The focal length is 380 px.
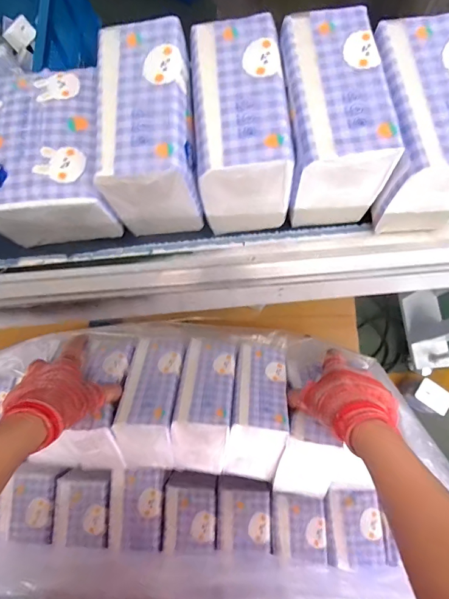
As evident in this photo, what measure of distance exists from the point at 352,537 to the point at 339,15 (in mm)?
486

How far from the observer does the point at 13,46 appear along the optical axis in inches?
44.03

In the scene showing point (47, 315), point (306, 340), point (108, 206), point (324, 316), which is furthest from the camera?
point (324, 316)

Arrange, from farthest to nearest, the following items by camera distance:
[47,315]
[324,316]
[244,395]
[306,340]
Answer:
[324,316]
[306,340]
[244,395]
[47,315]

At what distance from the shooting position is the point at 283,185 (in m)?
0.253

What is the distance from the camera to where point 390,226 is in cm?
30.3

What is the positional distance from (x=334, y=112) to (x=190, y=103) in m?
0.098

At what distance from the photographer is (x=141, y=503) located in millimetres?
432

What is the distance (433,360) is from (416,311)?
142 mm

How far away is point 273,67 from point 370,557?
18.94 inches

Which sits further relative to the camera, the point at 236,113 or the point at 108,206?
the point at 108,206

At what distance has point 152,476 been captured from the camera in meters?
0.436

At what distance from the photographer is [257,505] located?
0.432m

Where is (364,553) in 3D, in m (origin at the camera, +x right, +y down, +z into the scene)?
(0.153, 0.278, 0.415)

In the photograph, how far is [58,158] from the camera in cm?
26.1

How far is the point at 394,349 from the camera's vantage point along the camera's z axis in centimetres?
114.7

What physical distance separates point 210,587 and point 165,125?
435 mm

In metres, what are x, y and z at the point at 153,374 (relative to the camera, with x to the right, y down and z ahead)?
(-0.079, 0.083, 0.421)

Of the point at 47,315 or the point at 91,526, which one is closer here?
the point at 47,315

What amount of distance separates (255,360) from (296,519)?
18.2 centimetres

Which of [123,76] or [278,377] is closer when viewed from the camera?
[123,76]

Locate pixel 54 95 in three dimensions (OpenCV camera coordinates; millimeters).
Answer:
(-124, -148, 276)

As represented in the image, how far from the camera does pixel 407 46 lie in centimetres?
25.4
